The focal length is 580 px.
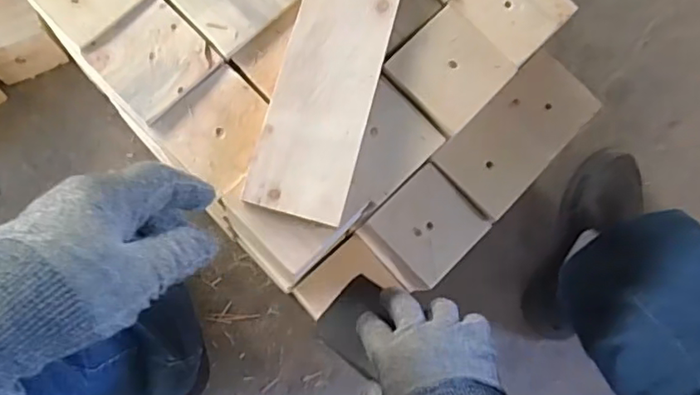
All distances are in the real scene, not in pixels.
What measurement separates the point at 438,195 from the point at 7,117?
599 millimetres

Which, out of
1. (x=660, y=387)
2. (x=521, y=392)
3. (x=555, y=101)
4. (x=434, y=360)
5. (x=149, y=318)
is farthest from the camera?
(x=521, y=392)

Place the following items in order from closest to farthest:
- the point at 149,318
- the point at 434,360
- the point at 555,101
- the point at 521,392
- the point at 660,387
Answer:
the point at 434,360 → the point at 660,387 → the point at 149,318 → the point at 555,101 → the point at 521,392

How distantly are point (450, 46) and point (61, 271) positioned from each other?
0.394m

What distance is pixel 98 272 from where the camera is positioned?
0.881 feet

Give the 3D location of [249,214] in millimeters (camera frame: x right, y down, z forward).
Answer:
(-84, 14, 484)

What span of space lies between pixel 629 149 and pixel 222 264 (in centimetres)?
59.8

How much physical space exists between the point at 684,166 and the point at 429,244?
493mm

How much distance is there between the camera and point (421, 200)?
58.5 centimetres

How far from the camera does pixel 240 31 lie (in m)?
0.516

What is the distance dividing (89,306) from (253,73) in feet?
0.978

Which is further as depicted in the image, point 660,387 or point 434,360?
point 660,387

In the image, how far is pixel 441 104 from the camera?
1.719ft

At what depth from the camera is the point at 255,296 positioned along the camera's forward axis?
757mm

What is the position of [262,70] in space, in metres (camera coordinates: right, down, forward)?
(-0.079, -0.114, 0.516)

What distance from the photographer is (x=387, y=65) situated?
52.1 centimetres

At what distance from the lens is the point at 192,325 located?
0.650 meters

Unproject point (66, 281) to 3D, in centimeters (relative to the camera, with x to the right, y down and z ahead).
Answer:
(-12.9, 3.8, 26.2)

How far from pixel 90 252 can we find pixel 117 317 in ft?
0.111

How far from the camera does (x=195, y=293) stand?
0.751m

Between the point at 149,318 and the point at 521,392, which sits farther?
the point at 521,392

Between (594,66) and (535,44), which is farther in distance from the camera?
(594,66)

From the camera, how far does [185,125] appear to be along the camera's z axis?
1.643ft
